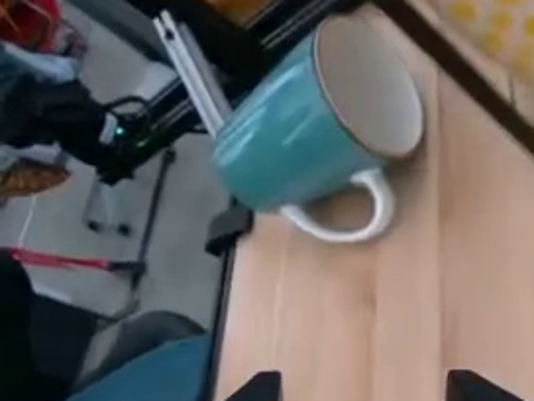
The width of the mug at pixel (x=326, y=120) is 13.0 centimeters.
The depth of the mug at pixel (x=326, y=120) is 35.8 centimeters.
